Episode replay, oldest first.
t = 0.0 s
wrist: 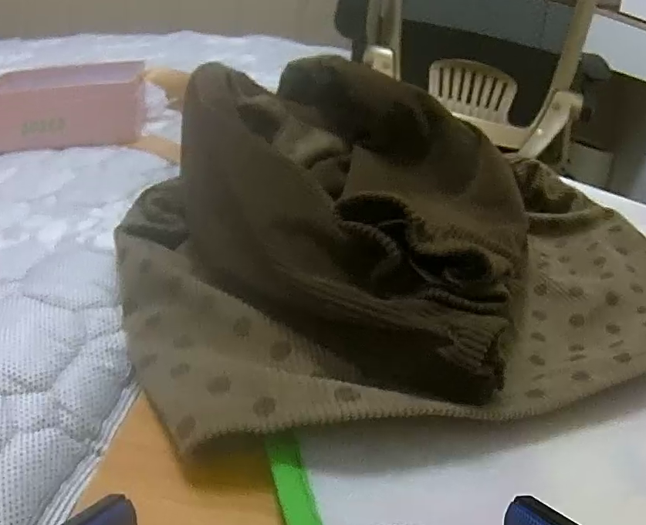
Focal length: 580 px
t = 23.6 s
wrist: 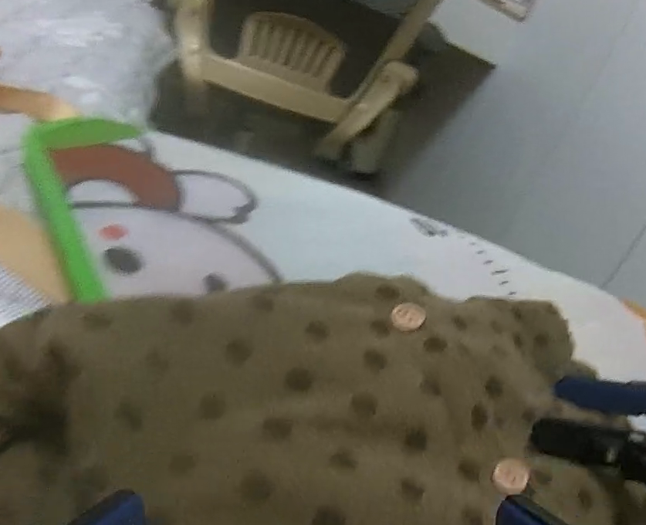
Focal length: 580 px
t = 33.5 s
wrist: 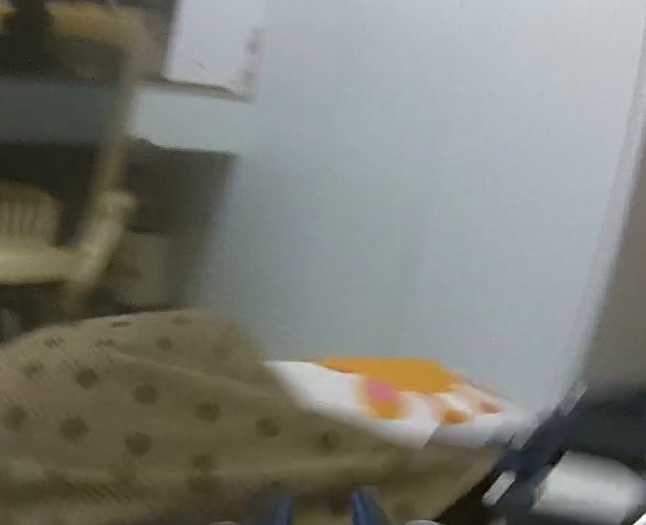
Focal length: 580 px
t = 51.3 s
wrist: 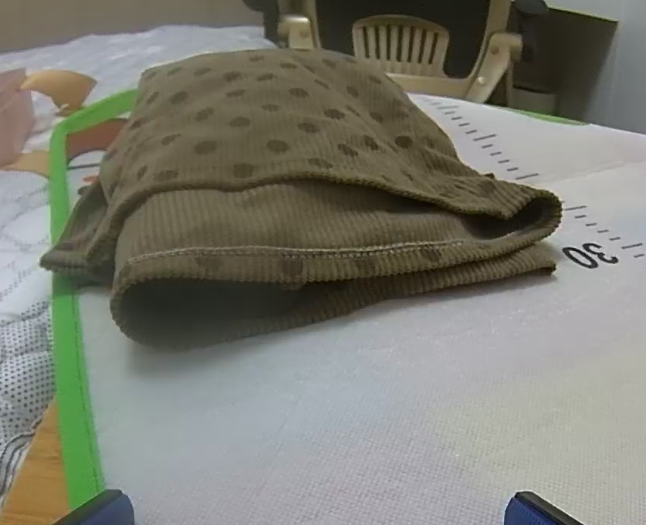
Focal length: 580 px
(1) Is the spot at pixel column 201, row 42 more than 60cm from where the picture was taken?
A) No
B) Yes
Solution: B
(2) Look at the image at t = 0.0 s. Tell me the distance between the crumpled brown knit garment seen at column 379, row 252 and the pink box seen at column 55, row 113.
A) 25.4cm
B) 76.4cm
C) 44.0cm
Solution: C
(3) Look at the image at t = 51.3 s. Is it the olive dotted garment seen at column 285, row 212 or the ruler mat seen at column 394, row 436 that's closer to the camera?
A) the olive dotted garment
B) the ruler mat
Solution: B
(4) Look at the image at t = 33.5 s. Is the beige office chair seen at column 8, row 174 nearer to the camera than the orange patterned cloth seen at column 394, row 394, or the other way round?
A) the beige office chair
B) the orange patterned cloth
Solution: B
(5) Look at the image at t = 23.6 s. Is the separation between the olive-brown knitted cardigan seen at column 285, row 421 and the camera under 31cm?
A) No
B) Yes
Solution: B
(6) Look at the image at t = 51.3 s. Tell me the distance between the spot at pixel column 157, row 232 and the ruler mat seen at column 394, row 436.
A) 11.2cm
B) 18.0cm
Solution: A
